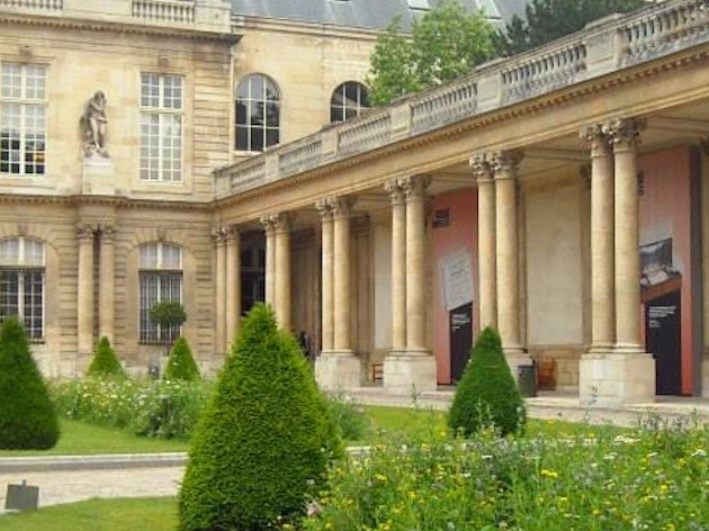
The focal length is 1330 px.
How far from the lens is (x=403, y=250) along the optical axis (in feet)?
113

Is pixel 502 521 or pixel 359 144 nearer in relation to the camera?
pixel 502 521

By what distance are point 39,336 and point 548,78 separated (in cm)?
2434

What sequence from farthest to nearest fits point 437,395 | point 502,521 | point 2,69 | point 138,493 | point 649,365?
1. point 2,69
2. point 437,395
3. point 649,365
4. point 138,493
5. point 502,521

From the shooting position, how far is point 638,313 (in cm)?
2672

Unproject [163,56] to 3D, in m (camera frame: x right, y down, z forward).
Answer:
(-6.79, -7.43, 47.94)

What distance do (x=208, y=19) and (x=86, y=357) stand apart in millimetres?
12796

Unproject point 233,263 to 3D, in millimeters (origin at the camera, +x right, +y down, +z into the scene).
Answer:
(-4249, -52, 47024)

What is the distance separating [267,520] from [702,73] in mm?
16408

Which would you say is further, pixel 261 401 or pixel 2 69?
pixel 2 69

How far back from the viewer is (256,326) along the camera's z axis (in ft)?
36.6

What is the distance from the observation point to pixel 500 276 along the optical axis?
30.5 m

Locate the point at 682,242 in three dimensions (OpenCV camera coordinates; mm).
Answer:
(7390, -519, 29863)

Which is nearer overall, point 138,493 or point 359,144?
point 138,493

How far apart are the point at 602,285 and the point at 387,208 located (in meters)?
15.3

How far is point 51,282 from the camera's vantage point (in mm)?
46781

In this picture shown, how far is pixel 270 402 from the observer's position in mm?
10574

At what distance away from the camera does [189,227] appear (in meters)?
48.2

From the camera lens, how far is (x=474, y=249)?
37.9 meters

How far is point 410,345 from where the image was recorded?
3402cm

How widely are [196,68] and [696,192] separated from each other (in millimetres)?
23799

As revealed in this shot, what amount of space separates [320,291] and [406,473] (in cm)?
3893

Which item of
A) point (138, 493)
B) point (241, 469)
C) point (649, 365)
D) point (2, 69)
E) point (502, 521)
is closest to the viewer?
point (502, 521)
